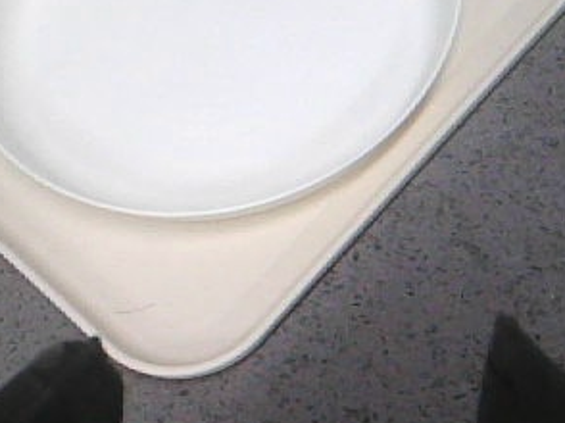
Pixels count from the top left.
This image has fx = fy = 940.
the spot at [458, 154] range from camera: 12.7 in.
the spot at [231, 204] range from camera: 12.5 in.
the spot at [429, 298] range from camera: 11.8 in.
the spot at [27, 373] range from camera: 4.2 in.
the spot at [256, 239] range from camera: 12.4 in.
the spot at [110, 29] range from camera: 14.2 in.
